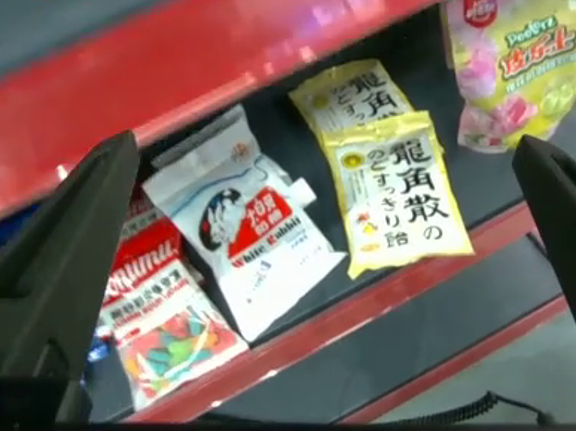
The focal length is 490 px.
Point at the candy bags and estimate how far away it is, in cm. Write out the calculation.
Location: (404, 186)
Opposite edges: (340, 203), (448, 181)
Size in the image = √((448 - 340)² + (203 - 181)²) = 110 px
Real size ≈ 12.3 cm
Depth = focal length · real size / size in the image = 490 · 12.3 / 110 = 54.8 cm
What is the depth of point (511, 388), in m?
0.872
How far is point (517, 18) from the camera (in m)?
0.479
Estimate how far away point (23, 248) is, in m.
0.088
